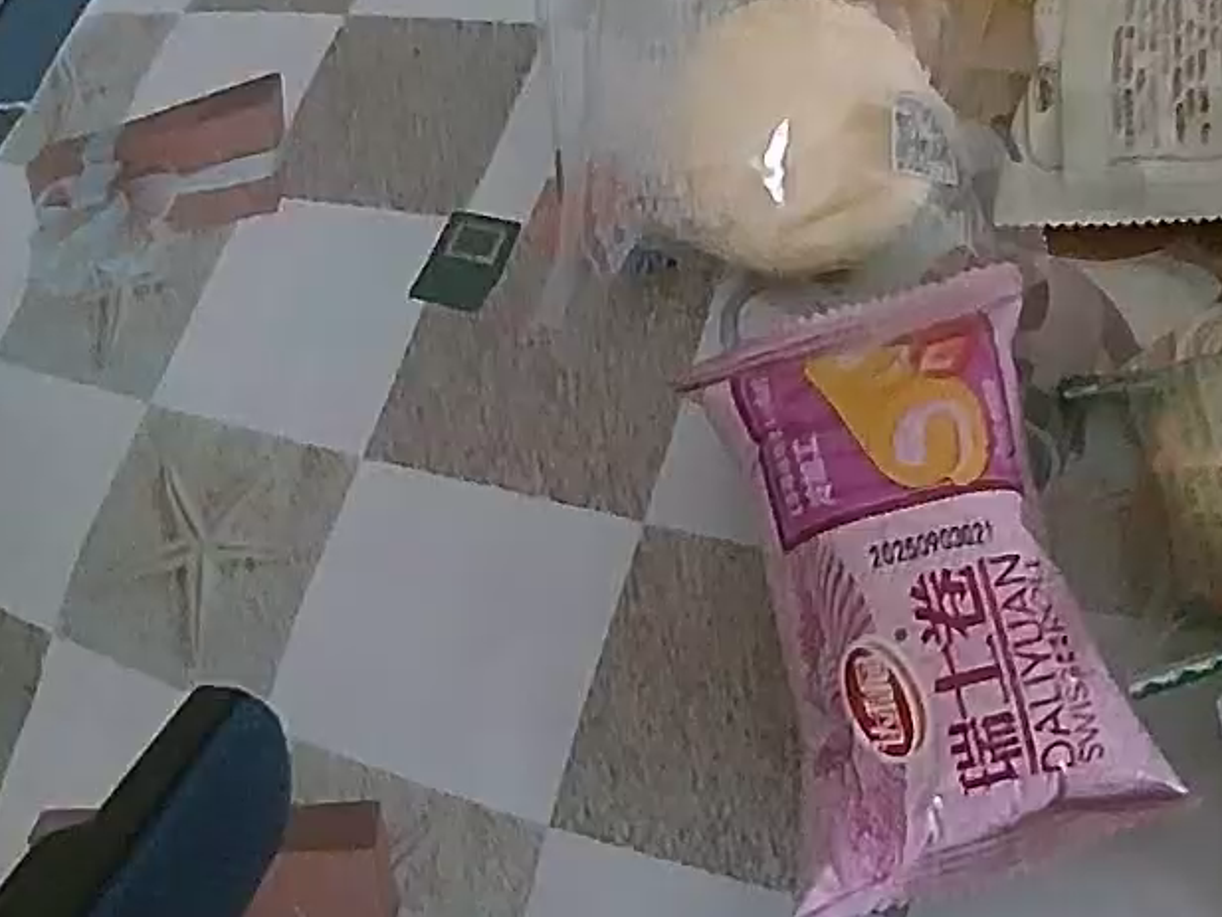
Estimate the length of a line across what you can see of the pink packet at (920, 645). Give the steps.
Real span ≈ 9.7 cm
Endpoints: (815, 319), (994, 872)
Apparent span = √((994 − 815)² + (872 − 319)²) = 581 px
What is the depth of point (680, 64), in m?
0.237
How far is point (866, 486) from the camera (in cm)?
18.9
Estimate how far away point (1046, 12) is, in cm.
25.5
